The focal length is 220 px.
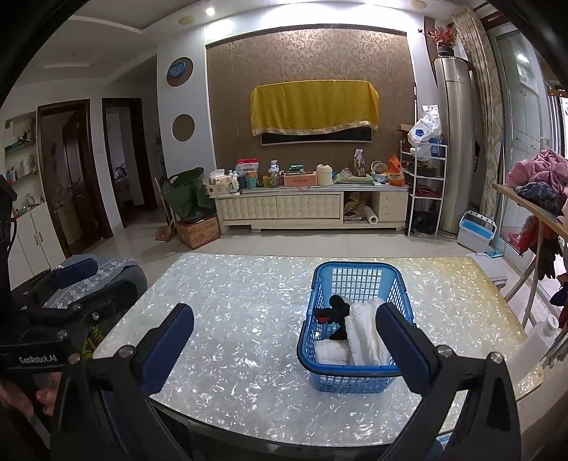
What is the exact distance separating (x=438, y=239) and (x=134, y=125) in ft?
14.321

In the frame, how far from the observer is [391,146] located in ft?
5.732

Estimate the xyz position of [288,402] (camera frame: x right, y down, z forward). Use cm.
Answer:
(0.6, 30.9, 34.1)

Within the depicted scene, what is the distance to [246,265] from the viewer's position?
31.10 inches

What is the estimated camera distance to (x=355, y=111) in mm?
1635

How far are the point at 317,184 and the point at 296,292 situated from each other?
1.313 m

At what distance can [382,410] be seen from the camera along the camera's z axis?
0.292m

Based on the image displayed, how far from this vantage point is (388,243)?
5.512 feet

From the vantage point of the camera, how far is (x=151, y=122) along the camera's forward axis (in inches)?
101.57

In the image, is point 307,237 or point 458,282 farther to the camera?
point 307,237

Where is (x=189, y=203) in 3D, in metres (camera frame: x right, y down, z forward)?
(-0.811, -0.337, 1.713)

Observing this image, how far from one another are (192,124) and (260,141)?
810 mm

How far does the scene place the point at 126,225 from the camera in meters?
2.684

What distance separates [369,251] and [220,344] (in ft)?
4.593

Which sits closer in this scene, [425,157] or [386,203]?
[425,157]

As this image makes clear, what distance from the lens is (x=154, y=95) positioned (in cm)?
235.5

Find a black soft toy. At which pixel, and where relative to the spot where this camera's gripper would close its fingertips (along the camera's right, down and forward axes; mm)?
(336, 312), offset (102, 103, 288)

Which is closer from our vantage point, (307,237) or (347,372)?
(347,372)
